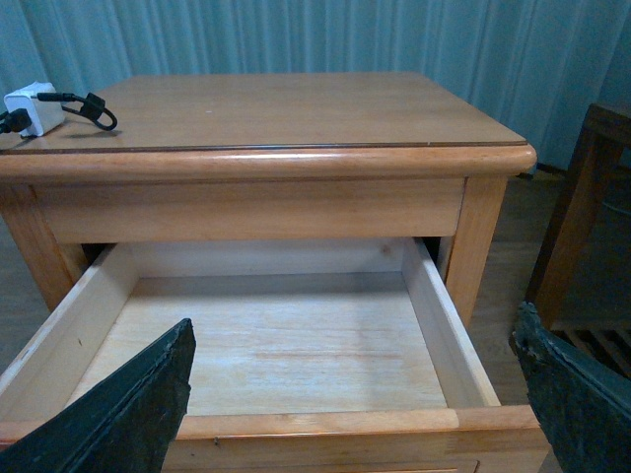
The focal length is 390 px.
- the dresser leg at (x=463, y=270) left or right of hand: Right
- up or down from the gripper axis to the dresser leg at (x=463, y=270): Down
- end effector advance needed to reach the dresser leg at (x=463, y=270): 25 cm
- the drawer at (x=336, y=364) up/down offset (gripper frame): 22 cm down
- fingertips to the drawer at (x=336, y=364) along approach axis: 19 cm
